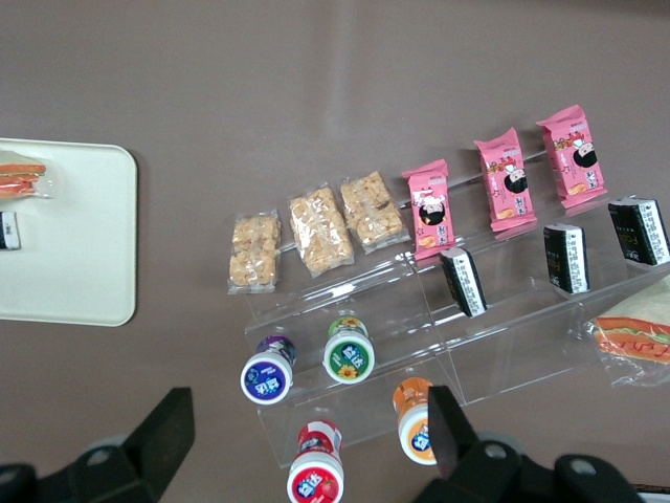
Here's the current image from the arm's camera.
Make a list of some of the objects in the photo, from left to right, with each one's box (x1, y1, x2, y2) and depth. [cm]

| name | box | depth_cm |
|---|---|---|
| white tray | [0, 138, 137, 326] | 59.7 |
| packaged sandwich | [0, 150, 52, 199] | 55.6 |
| wrapped oat cracker | [228, 211, 281, 293] | 55.8 |
| clear acrylic display stand | [245, 155, 670, 467] | 58.7 |
| wrapped oat cracker | [289, 185, 354, 277] | 55.2 |
| wrapped oat cracker | [340, 171, 409, 254] | 54.4 |
| pink snack packet | [402, 159, 455, 260] | 52.6 |
| pink snack packet | [474, 128, 537, 232] | 51.6 |
| pink snack packet | [537, 105, 607, 209] | 51.2 |
| packaged sandwich | [591, 277, 670, 365] | 39.8 |

